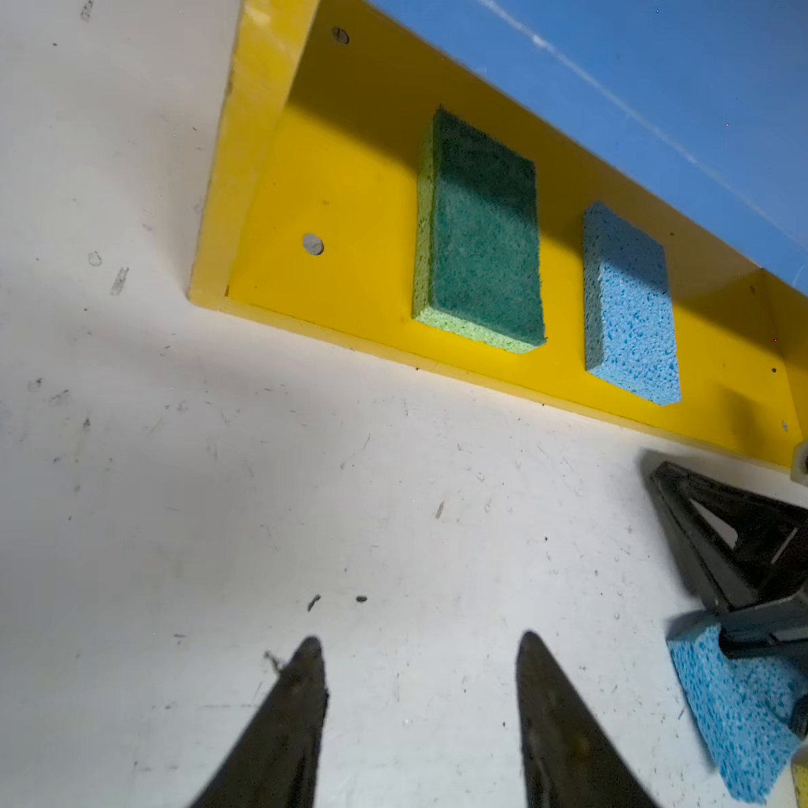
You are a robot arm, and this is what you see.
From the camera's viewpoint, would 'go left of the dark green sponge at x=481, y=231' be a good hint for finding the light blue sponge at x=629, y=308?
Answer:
no
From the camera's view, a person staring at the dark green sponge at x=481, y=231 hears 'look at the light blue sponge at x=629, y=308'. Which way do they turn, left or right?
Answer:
right
